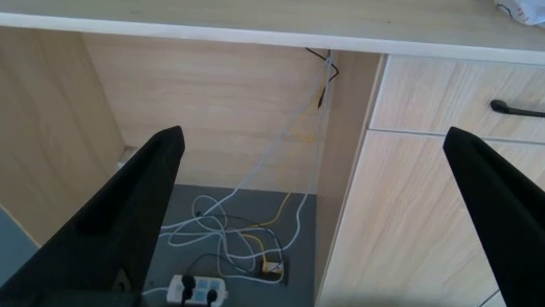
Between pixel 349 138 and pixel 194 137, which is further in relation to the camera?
pixel 194 137

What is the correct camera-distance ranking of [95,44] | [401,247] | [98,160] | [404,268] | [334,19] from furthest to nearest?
[98,160], [95,44], [404,268], [401,247], [334,19]

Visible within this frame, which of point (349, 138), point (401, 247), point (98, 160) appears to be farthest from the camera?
point (98, 160)

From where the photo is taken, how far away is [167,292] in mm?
1140

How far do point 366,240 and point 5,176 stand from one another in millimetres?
840

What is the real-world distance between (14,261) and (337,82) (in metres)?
0.993

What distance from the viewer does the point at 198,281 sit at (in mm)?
1163

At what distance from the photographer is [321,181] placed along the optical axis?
111.9 cm

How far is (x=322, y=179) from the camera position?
1.123 meters

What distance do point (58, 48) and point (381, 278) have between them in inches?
40.24

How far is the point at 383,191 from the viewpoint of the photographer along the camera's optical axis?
0.625 metres

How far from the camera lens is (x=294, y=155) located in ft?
4.133

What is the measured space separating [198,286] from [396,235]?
0.713 m

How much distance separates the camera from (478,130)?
50.5 cm

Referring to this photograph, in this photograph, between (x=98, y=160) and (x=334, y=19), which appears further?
(x=98, y=160)

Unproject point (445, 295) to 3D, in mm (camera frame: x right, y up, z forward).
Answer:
(472, -389, 918)

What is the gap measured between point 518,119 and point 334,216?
406 mm

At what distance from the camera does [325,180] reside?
3.275 feet

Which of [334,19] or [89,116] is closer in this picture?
[334,19]

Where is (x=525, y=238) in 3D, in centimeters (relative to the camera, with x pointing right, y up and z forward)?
(6.3, -2.1, 8.2)

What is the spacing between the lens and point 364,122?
1.712 ft

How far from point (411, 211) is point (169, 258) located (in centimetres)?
91.3

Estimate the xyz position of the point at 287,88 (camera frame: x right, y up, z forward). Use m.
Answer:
(0.047, 0.197, 1.054)
